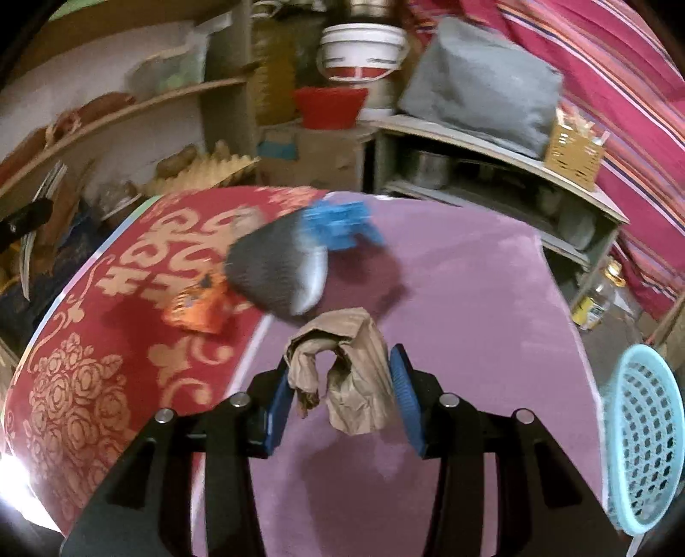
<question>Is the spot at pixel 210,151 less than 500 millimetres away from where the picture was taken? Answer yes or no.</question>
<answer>no</answer>
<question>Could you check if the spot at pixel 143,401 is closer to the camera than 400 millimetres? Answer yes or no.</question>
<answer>yes</answer>
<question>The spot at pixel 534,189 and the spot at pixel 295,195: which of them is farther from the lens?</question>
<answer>the spot at pixel 534,189</answer>
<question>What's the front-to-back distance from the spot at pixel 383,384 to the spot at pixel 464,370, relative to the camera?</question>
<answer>about 86 millimetres</answer>
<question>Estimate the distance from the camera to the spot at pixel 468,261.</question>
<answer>about 285 millimetres</answer>
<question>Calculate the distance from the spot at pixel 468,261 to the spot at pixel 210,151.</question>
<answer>about 913 millimetres</answer>
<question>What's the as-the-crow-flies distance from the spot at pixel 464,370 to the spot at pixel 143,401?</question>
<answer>about 268 millimetres</answer>
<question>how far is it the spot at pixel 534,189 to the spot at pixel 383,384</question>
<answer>about 968 millimetres</answer>
